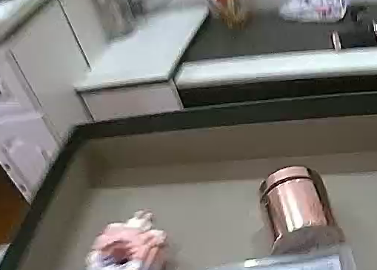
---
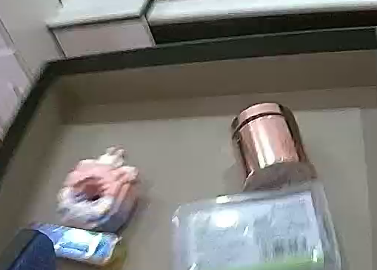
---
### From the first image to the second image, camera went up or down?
down

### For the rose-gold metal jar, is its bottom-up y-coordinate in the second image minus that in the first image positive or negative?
positive

